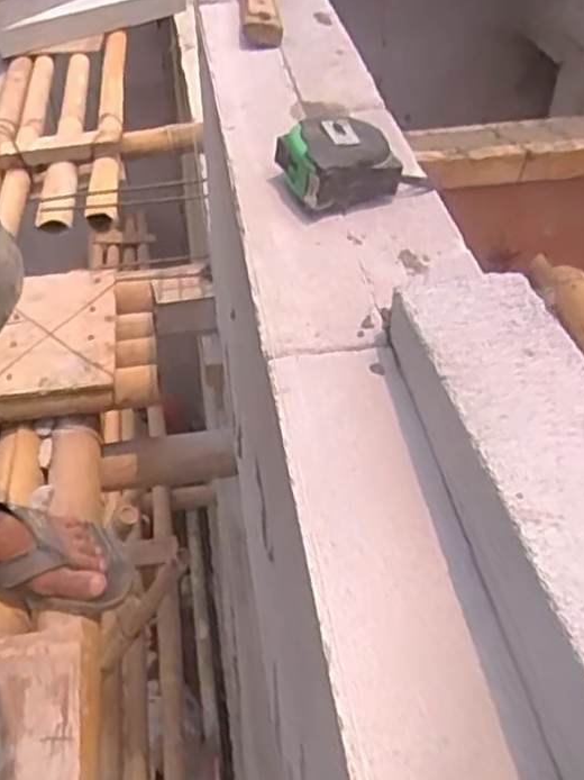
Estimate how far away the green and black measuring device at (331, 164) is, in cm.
58.4
